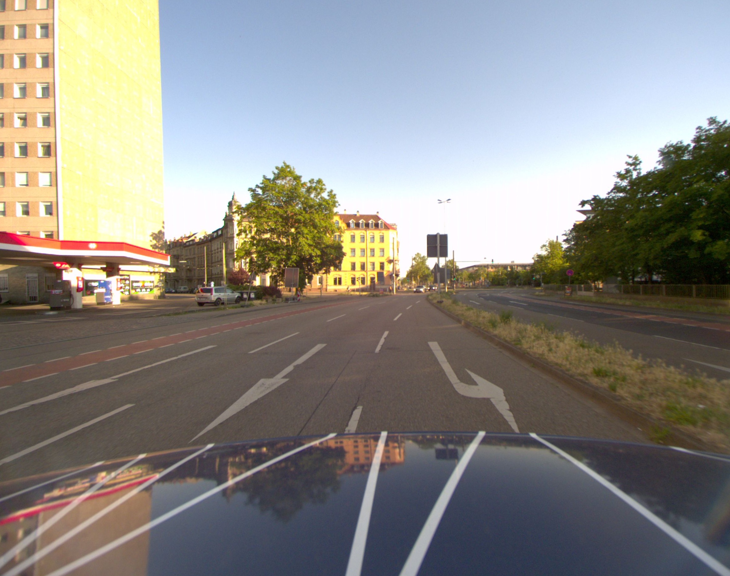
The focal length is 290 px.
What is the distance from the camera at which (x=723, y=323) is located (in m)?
10.6

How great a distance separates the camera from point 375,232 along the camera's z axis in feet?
231

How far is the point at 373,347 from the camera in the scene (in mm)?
7825

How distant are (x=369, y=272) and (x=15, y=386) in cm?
6581

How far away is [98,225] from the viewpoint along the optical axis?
32.4m

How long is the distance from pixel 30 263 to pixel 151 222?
15757 mm

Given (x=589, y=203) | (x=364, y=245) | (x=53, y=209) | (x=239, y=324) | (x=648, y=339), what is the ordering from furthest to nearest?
(x=364, y=245)
(x=53, y=209)
(x=589, y=203)
(x=239, y=324)
(x=648, y=339)

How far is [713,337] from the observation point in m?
7.97

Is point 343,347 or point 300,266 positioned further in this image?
point 300,266

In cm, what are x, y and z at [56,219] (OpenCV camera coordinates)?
(-2869, -644, 2913)

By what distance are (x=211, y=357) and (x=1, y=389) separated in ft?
10.9

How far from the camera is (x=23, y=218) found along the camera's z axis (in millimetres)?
29317

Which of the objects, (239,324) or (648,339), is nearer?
(648,339)

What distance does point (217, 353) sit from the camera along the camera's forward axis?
800cm

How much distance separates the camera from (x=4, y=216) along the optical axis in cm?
2961

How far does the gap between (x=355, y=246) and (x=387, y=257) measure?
8216 millimetres

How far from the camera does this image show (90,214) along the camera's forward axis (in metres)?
31.6

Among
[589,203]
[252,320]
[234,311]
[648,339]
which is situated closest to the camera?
[648,339]

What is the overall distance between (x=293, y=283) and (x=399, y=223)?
50229 mm

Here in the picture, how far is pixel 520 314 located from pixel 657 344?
6962mm

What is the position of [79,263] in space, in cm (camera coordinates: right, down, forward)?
(-1936, -165, 2111)

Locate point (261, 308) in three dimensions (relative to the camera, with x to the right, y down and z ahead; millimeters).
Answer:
(-8120, 1610, 23630)

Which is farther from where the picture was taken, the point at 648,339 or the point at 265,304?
the point at 265,304
